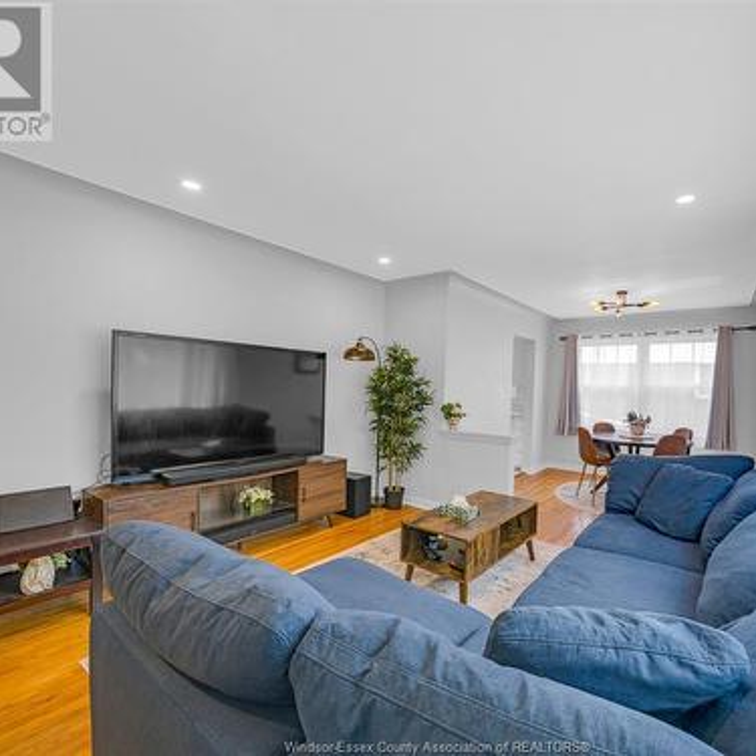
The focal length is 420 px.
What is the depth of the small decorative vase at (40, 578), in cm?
213.3
